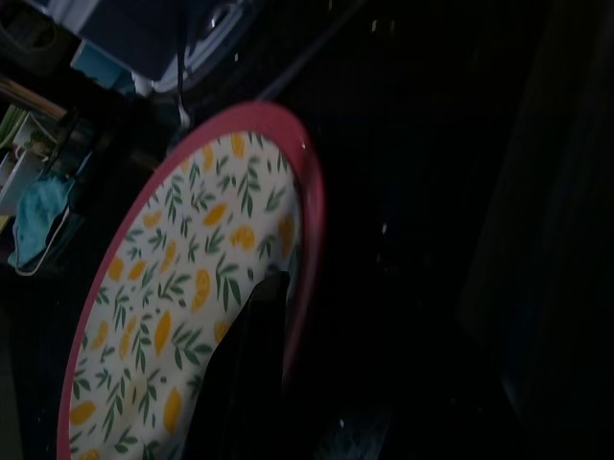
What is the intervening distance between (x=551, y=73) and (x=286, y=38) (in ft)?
0.581

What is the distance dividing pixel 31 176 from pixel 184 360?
2.359 ft

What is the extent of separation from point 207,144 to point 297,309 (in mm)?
143

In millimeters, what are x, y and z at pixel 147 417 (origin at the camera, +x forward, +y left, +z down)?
(168, 70, 85)

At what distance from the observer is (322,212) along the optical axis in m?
0.142

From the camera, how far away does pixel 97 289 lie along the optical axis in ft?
0.849

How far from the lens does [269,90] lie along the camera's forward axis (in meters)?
0.248

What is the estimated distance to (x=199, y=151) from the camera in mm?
234

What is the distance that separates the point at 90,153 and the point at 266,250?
1.618ft

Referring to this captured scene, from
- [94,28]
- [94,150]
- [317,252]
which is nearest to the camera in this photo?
[317,252]

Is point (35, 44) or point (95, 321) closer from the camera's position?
point (95, 321)

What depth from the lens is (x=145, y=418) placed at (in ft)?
0.552

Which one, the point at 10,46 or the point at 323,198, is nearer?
the point at 323,198

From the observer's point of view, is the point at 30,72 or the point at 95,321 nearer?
the point at 95,321

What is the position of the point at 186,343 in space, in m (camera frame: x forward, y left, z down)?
(0.169, 0.053, 0.053)

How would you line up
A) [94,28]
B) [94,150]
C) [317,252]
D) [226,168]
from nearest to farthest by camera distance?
[317,252], [226,168], [94,28], [94,150]

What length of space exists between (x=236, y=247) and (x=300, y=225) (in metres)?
0.045

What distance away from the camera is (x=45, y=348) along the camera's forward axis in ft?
1.229

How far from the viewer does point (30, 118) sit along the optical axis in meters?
0.675

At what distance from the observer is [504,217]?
119mm

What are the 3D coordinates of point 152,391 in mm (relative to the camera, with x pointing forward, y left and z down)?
(173, 70, 76)

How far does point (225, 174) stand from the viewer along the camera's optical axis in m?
0.205
